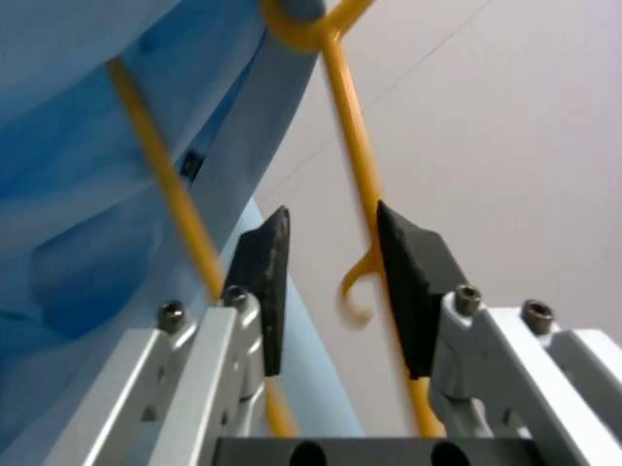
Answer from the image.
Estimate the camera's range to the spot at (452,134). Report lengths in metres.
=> 0.76
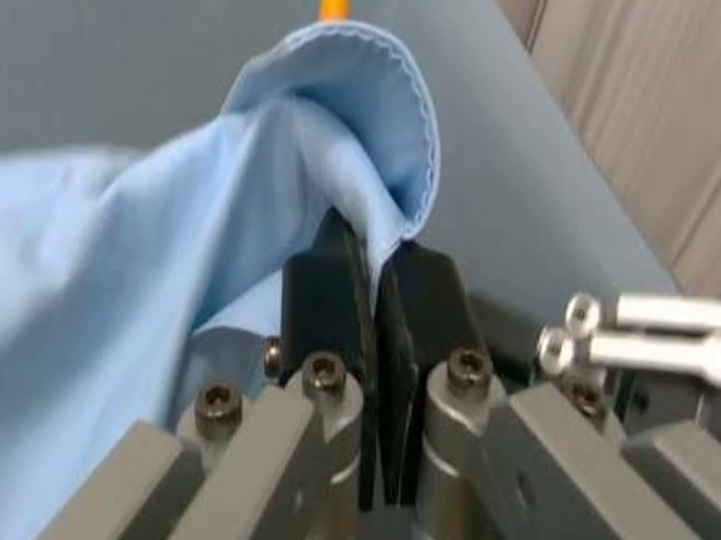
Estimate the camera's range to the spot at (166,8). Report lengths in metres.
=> 0.54
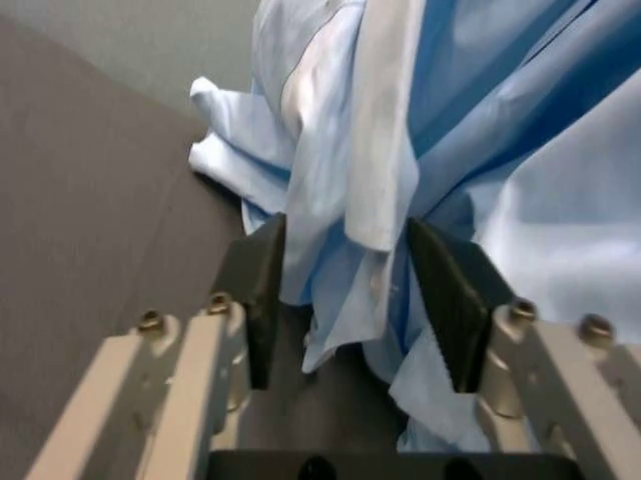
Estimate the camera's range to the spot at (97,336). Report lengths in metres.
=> 0.19
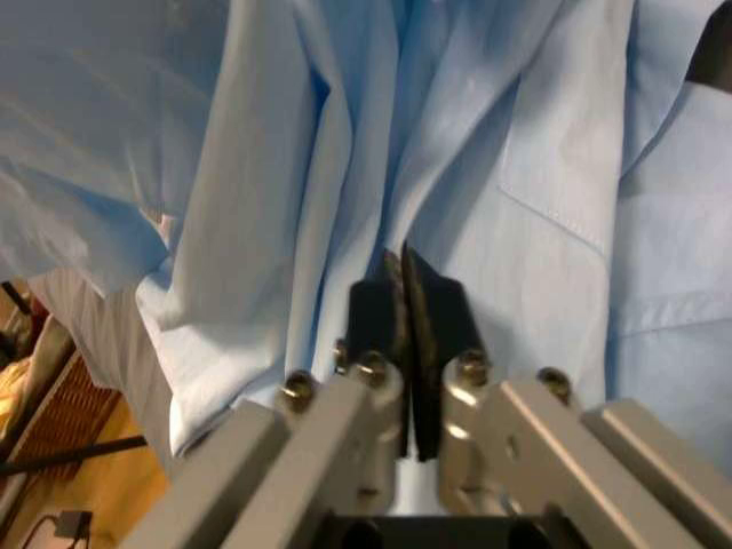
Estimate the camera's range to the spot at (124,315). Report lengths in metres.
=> 0.43
